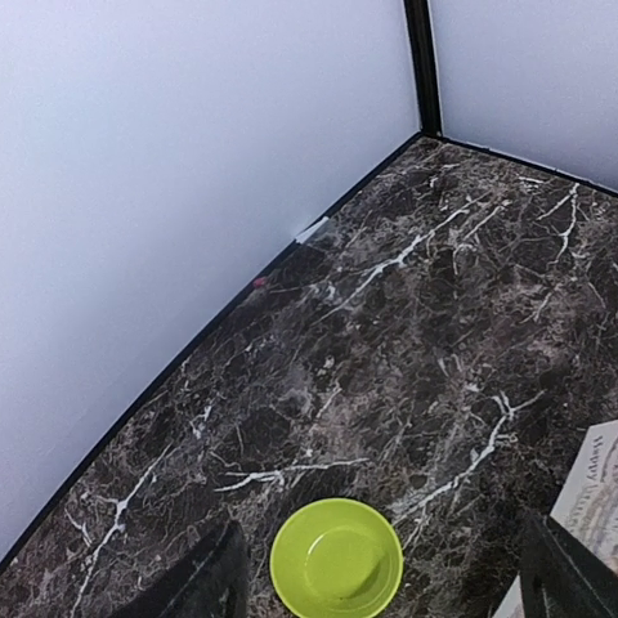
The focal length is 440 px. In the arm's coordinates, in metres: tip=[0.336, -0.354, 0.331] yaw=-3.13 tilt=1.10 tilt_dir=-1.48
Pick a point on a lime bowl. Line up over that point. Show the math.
Lime bowl: at (335, 552)
Where the gripper would land: (441, 592)
Error right in the picture ≈ -0.093 m
Error up in the picture ≈ 0.039 m
Picture right, in the arm's axes = (cos(yaw), sin(yaw)) = (cos(-3.13), sin(-3.13)) = (-1.000, -0.012)
Picture up, in the arm's axes = (-sin(yaw), cos(yaw)) = (0.012, -1.000)
Move = error right × picture right + error up × picture up = -0.093 × (-1.000, -0.012) + 0.039 × (0.012, -1.000) = (0.093, -0.038) m
Goal = tip + move = (0.336, -0.354) + (0.093, -0.038) = (0.429, -0.392) m
Length of the move = √(0.093² + (-0.038)²) = 0.100 m
Already lined up (within 0.02 m)? 0.100 ≥ 0.02, so no
